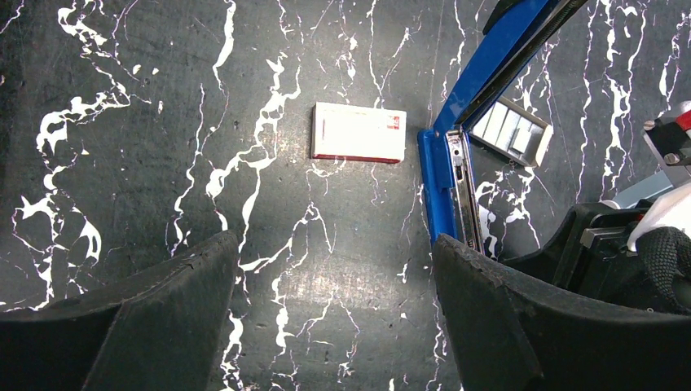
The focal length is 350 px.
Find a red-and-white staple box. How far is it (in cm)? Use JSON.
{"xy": [359, 133], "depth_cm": 25.6}
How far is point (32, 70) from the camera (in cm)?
22.2
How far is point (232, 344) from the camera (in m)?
0.255
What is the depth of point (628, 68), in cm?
33.1
